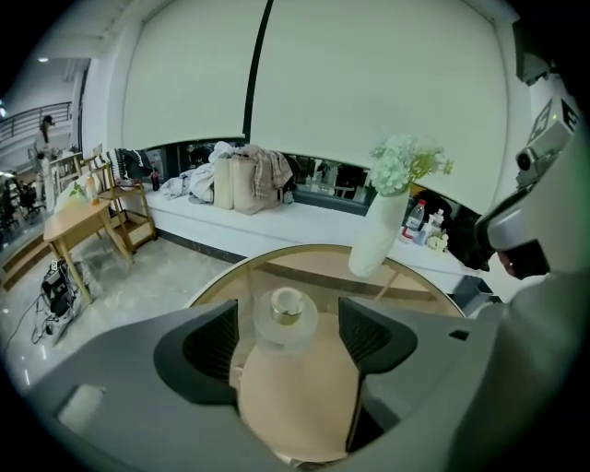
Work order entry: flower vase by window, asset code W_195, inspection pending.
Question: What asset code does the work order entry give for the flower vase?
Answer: W_195

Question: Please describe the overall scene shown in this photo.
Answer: The photo shows an indoor space seen through a wide-angle lens, with two dark gripper jaws reaching towards a translucent object at a round table. Behind the table, a white ledge beneath large pale blinds holds bags, fabric and bottles, and a white vase of pale flowers stands nearby. To the left are a wooden table, a wooden rack and a person in the background.

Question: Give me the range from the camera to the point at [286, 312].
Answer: 11.7 centimeters.

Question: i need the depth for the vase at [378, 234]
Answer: 23.3 centimeters.

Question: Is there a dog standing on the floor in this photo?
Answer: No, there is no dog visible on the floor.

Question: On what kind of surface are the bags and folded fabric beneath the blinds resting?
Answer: They are resting on a long white ledge beneath the window blinds.

